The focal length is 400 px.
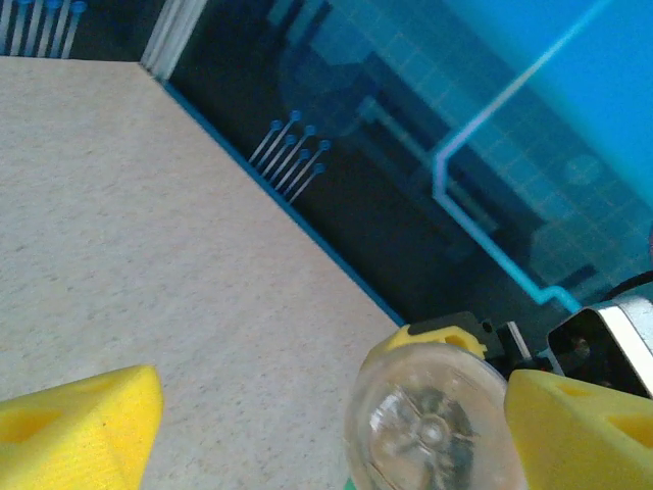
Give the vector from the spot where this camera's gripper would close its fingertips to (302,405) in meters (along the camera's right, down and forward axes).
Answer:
(-0.030, 0.160, 0.385)

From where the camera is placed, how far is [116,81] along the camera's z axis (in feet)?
2.147

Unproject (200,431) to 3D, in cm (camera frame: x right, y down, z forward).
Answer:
(-12.3, 18.2, 38.5)

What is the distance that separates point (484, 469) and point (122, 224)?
1.569 ft

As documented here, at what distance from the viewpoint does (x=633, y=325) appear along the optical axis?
0.480 feet

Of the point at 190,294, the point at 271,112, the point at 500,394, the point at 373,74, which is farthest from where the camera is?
the point at 271,112

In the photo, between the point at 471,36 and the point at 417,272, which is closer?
the point at 471,36

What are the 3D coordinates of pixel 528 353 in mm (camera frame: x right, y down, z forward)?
(109, 59, 213)

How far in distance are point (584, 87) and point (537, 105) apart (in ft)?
0.190

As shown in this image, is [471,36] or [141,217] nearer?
[141,217]

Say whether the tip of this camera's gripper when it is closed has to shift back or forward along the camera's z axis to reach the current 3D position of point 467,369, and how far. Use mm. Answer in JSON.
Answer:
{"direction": "forward", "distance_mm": 35}

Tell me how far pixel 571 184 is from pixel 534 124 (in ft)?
0.340

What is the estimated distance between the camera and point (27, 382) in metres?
0.323

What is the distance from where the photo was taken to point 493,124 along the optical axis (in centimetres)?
58.2

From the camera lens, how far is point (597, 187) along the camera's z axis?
0.559 meters

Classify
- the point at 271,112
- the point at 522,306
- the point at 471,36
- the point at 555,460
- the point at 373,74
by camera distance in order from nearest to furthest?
the point at 555,460
the point at 471,36
the point at 373,74
the point at 522,306
the point at 271,112

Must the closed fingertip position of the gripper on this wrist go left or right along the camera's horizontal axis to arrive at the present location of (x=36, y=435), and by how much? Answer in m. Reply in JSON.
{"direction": "left", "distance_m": 0.049}

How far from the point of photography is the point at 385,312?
73.2 cm

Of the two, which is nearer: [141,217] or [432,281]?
[141,217]

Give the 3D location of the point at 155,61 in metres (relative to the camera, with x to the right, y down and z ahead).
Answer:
(-0.320, -0.342, 0.736)

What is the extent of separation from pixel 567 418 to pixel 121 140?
63.5 cm

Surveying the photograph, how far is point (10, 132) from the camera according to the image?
464 mm

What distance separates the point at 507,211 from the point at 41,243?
616mm

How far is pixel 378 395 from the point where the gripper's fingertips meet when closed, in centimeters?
5.1

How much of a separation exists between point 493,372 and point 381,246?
1.956 feet

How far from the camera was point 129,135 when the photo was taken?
1.940ft

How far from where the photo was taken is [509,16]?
52.9 cm
